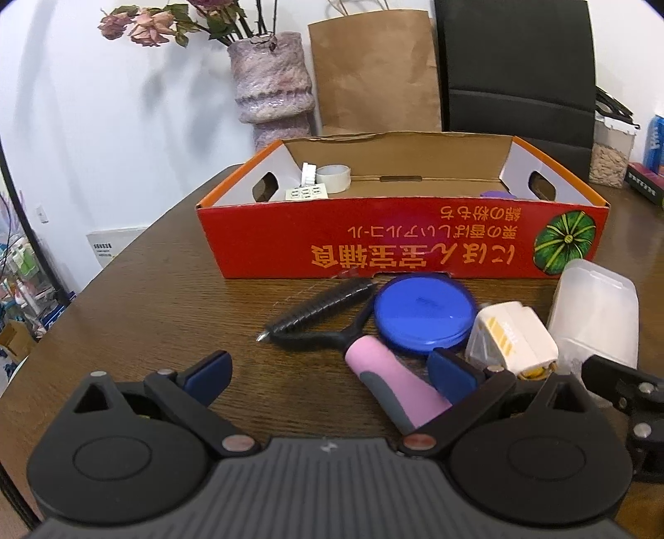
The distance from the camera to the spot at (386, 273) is 23.4 centimeters.
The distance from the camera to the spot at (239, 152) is 61.4 centimeters.
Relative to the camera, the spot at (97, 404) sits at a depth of 7.0 centimeters.
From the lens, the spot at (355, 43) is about 39.2 centimeters away.
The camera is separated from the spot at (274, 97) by 41.6 centimeters.
